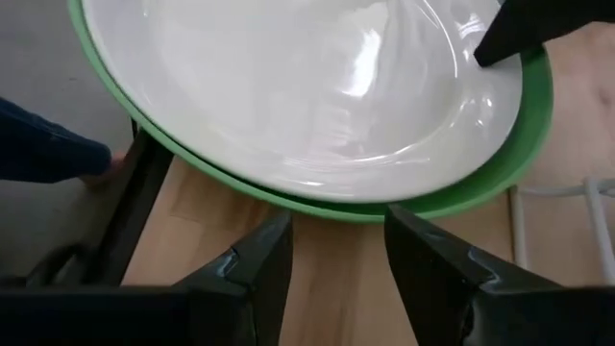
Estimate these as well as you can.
how far do my fingers have to go to hit the green plate at <501, 172>, each way
Give it in cm.

7.7 right, 0.7 up and 3.4 forward

